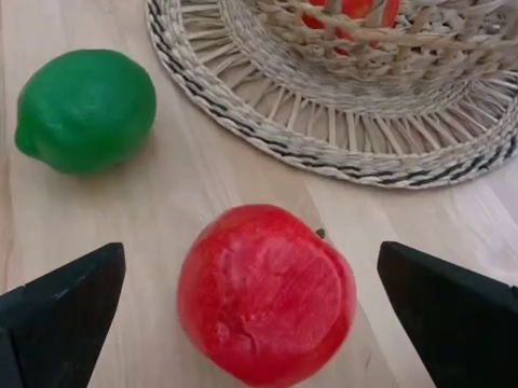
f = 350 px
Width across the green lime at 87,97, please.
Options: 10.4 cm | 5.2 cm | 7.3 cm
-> 7.3 cm
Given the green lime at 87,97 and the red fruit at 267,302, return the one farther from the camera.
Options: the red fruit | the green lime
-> the green lime
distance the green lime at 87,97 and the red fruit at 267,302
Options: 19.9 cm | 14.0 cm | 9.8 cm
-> 14.0 cm
